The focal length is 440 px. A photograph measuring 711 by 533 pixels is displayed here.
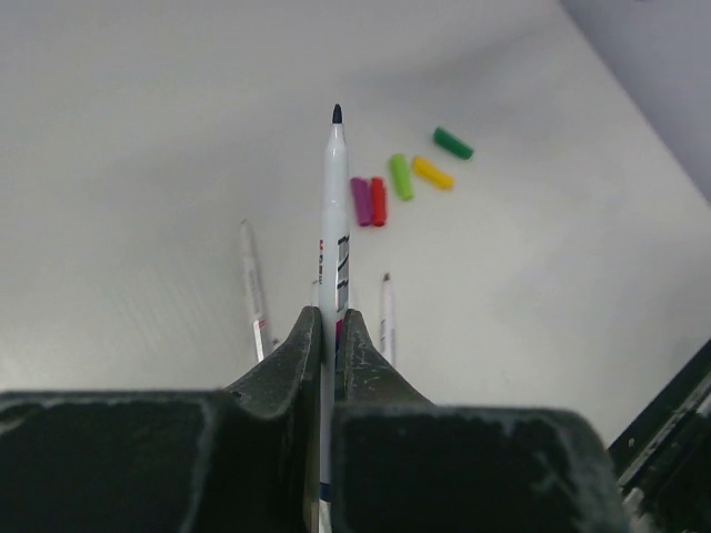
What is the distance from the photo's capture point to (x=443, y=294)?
1.160 ft

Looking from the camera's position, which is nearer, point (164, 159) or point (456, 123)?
point (164, 159)

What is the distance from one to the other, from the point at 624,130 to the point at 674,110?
89mm

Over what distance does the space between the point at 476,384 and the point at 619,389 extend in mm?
150

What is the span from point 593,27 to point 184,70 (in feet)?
1.78

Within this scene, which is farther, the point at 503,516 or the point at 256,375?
the point at 256,375

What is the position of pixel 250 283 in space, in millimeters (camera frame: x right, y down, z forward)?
(-72, 10, 302)

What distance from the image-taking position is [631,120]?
0.53 m

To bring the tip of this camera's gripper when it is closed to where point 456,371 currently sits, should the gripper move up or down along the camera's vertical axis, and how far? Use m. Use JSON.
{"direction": "down", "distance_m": 0.060}

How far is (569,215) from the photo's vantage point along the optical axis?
1.433 ft

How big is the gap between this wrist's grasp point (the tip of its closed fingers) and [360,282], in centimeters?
18.3

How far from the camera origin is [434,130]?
41.5 cm

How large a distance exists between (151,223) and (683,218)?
0.56 m

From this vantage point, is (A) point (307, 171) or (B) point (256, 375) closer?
(B) point (256, 375)

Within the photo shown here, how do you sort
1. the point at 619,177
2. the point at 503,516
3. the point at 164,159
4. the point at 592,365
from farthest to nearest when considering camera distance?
the point at 619,177 > the point at 592,365 > the point at 164,159 > the point at 503,516

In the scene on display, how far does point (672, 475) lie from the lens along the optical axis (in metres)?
0.36

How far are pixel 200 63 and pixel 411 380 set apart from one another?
0.30 m

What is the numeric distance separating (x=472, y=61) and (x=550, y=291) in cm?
26.2

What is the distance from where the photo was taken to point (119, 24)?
0.34m

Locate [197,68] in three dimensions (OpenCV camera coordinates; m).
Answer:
(-0.128, -0.164, 0.351)

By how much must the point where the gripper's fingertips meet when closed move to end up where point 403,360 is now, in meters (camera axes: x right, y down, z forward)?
(0.035, 0.048, 0.173)

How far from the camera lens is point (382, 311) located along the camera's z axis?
329 mm

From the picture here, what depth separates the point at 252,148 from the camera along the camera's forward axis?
34.2cm

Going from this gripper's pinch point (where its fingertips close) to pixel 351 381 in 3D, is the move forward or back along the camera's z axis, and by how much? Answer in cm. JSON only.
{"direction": "back", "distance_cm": 6.3}

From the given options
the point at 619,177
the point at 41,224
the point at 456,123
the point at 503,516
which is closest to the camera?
the point at 503,516

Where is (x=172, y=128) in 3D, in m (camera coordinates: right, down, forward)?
(-0.137, -0.106, 0.325)

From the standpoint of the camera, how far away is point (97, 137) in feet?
1.00
